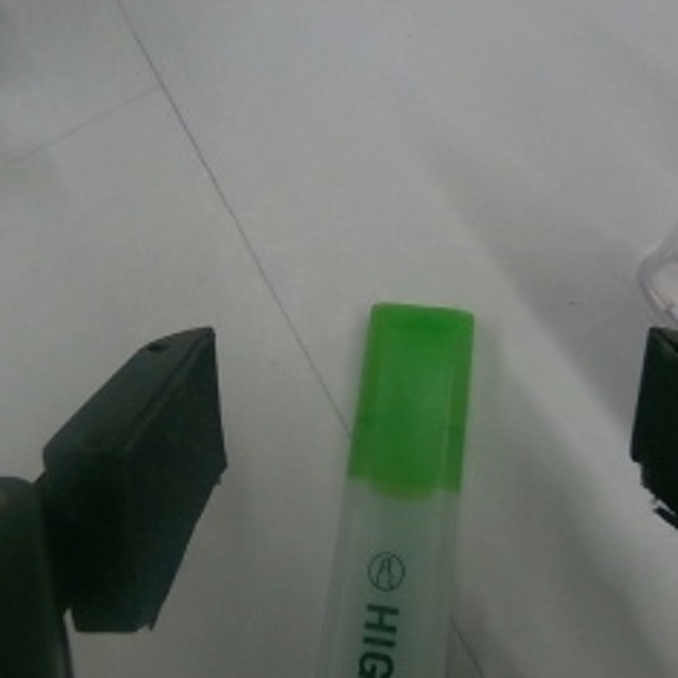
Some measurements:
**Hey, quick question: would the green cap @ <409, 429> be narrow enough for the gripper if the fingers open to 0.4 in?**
no

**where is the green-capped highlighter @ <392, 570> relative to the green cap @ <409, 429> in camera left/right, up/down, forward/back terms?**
left 0.2 in / down 1.0 in / back 0.3 in

